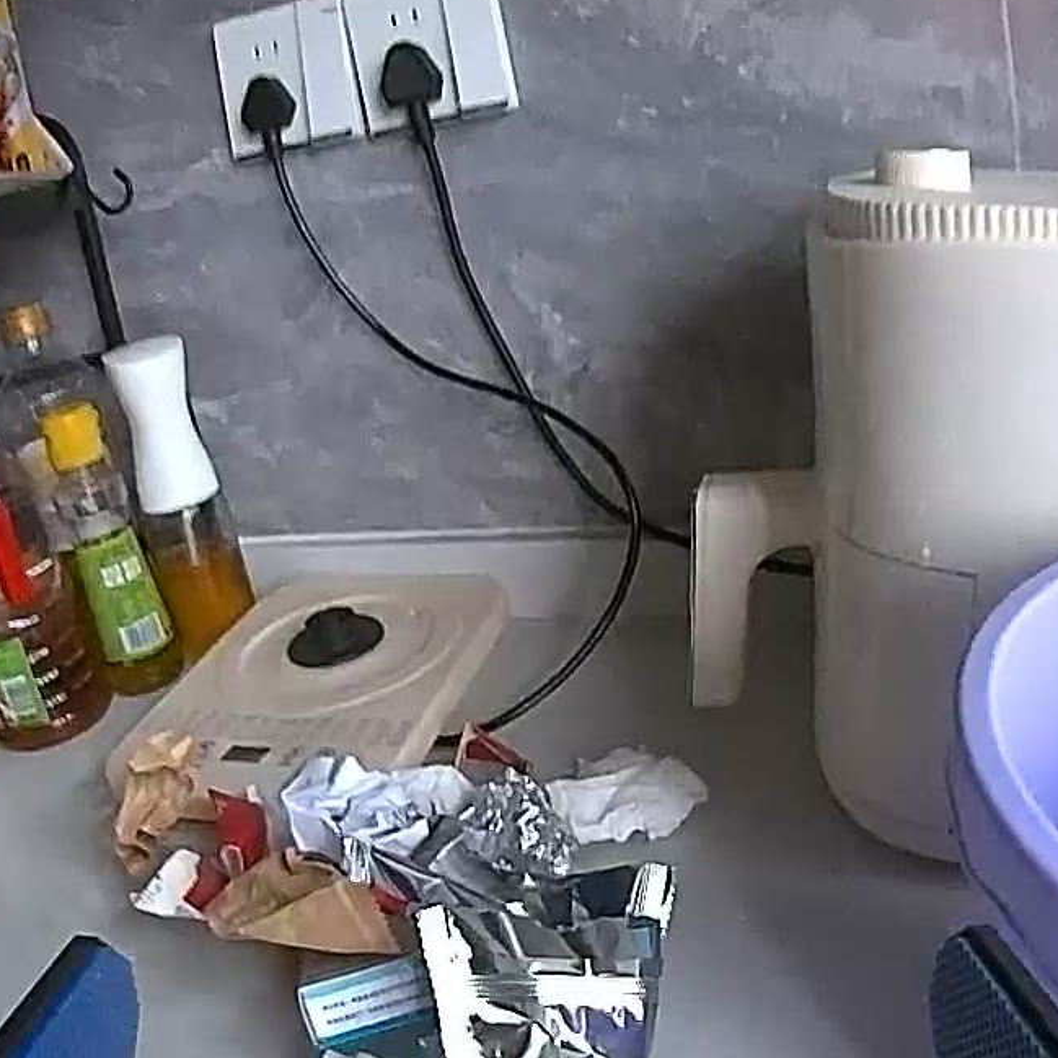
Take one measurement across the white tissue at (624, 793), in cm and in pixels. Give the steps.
Real size ≈ 6.7 cm
Endpoints: (552, 801), (705, 786)
Size in pixels = √((705 − 552)² + (801 − 786)²) = 154 px
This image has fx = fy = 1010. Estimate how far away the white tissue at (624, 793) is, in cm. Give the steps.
Depth = focal length × real size / size in pixels = 1010 × 6.7 / 154 = 43.9 cm
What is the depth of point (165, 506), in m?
0.58
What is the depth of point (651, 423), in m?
0.55
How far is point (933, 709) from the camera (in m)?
0.34
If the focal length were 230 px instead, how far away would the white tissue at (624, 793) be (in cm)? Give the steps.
Depth = focal length × real size / size in pixels = 230 × 6.7 / 154 = 10.0 cm
